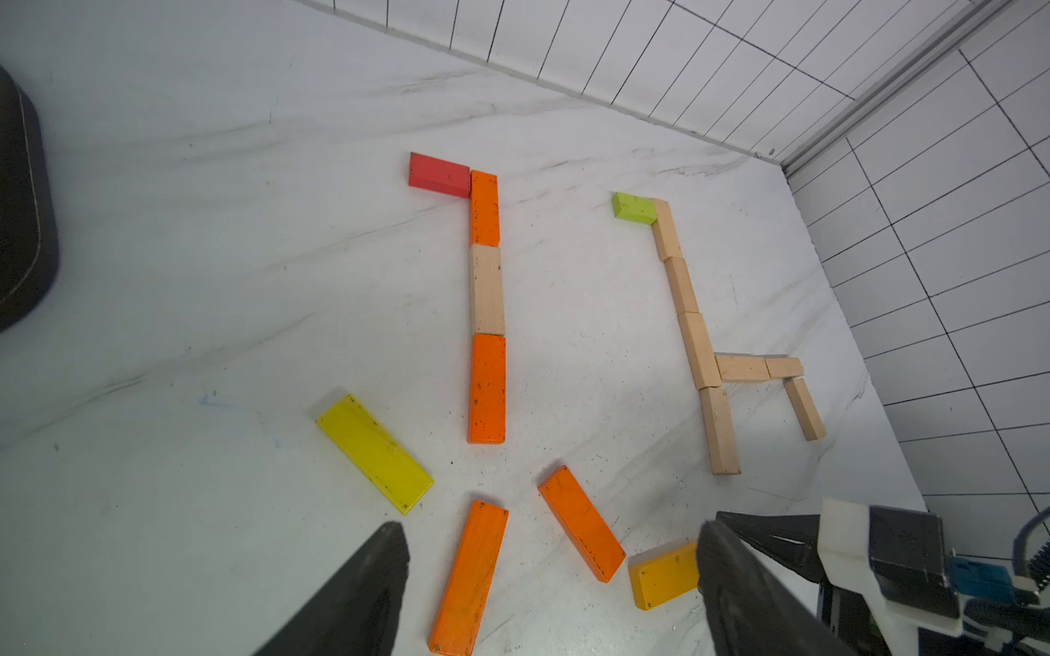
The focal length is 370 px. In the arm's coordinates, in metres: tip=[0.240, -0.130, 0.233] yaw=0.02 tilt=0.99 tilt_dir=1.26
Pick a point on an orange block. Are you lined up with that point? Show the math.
Orange block: at (486, 431)
Going straight down, the gripper lands at: (413, 525)
Error right in the picture ≈ 0.046 m
Error up in the picture ≈ 0.064 m
Picture right, in the arm's axes = (cos(yaw), sin(yaw)) = (cos(0.02), sin(0.02)) = (1.000, 0.020)
Picture up, in the arm's axes = (-sin(yaw), cos(yaw)) = (-0.020, 1.000)
Move = error right × picture right + error up × picture up = 0.046 × (1.000, 0.020) + 0.064 × (-0.020, 1.000) = (0.045, 0.065) m
Goal = tip + move = (0.240, -0.130) + (0.045, 0.065) = (0.285, -0.065) m
Length of the move = √(0.045² + 0.065²) = 0.079 m
Lined up (within 0.02 m)? 0.079 ≥ 0.02, so no
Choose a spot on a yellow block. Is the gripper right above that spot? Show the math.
Yellow block: at (348, 425)
Going straight down, the gripper lands at: (413, 525)
Error right in the picture ≈ -0.056 m
Error up in the picture ≈ 0.060 m
Picture right, in the arm's axes = (cos(yaw), sin(yaw)) = (cos(0.02), sin(0.02)) = (1.000, 0.020)
Picture up, in the arm's axes = (-sin(yaw), cos(yaw)) = (-0.020, 1.000)
Move = error right × picture right + error up × picture up = -0.056 × (1.000, 0.020) + 0.060 × (-0.020, 1.000) = (-0.057, 0.059) m
Goal = tip + move = (0.240, -0.130) + (-0.057, 0.059) = (0.183, -0.071) m
Length of the move = √((-0.057)² + 0.059²) = 0.082 m
Lined up (within 0.02 m)? 0.082 ≥ 0.02, so no
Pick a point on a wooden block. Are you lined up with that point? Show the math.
Wooden block: at (577, 515)
Going straight down, the gripper lands at: (413, 525)
Error right in the picture ≈ 0.129 m
Error up in the picture ≈ 0.005 m
Picture right, in the arm's axes = (cos(yaw), sin(yaw)) = (cos(0.02), sin(0.02)) = (1.000, 0.020)
Picture up, in the arm's axes = (-sin(yaw), cos(yaw)) = (-0.020, 1.000)
Move = error right × picture right + error up × picture up = 0.129 × (1.000, 0.020) + 0.005 × (-0.020, 1.000) = (0.129, 0.008) m
Goal = tip + move = (0.240, -0.130) + (0.129, 0.008) = (0.369, -0.122) m
Length of the move = √(0.129² + 0.008²) = 0.129 m
Lined up (within 0.02 m)? 0.129 ≥ 0.02, so no
